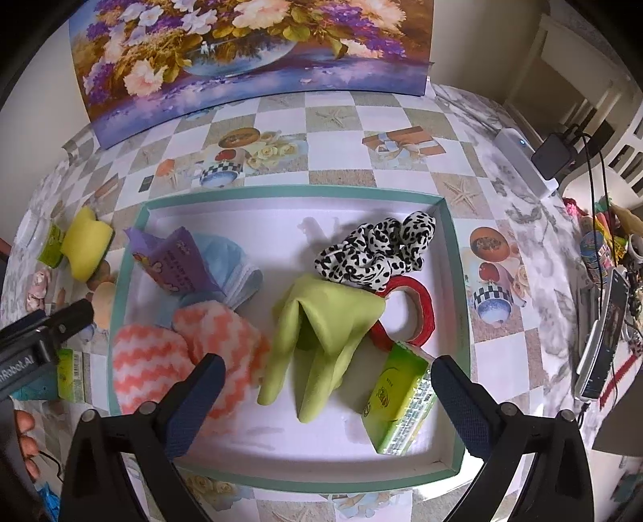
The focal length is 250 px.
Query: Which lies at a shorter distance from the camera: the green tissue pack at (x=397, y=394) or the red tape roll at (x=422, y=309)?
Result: The green tissue pack
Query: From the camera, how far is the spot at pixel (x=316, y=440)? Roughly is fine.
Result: 6 inches
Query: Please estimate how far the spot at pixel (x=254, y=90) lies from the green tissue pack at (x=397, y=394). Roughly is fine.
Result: 16 inches
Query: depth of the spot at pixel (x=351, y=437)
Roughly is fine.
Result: 6 inches
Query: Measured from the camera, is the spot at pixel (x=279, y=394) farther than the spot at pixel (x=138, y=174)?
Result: Nope
